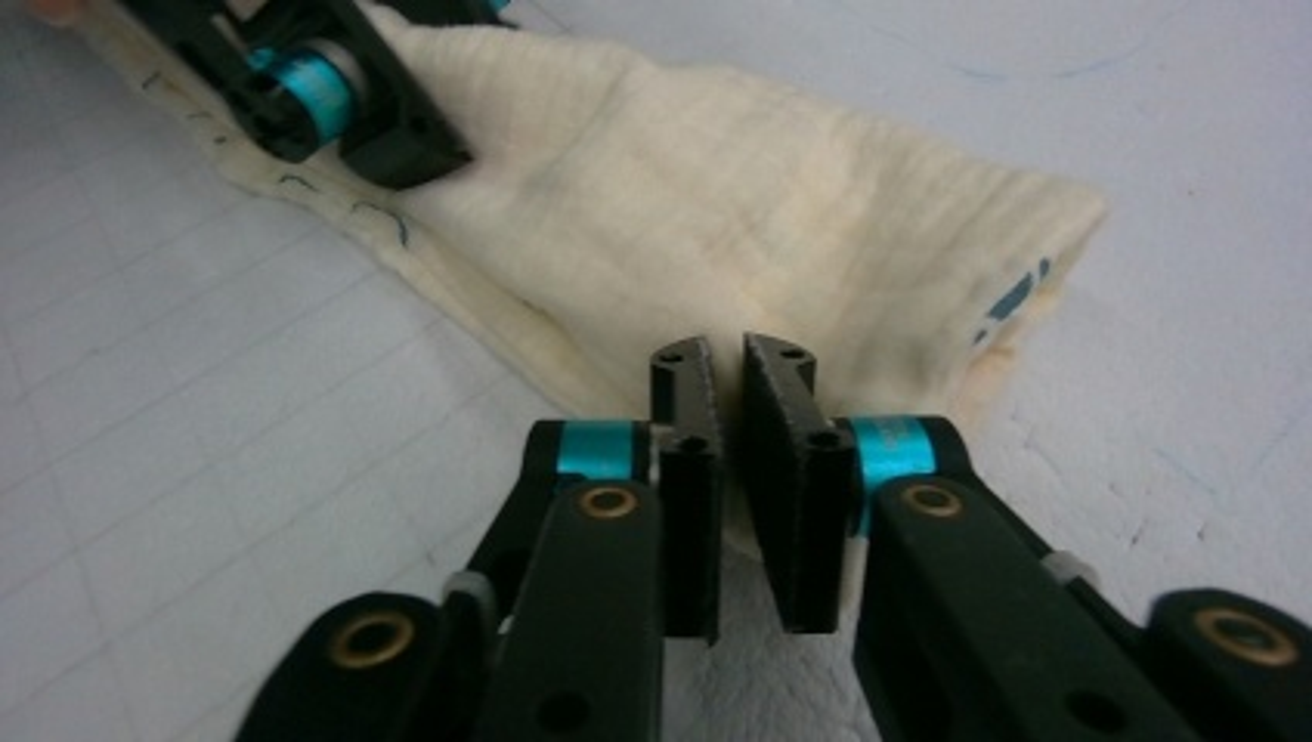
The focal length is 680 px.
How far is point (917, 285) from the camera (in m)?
0.101
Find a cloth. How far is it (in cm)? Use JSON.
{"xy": [682, 202], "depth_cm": 10.4}
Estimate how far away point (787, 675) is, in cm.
9.9
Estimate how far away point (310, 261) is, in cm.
14.3
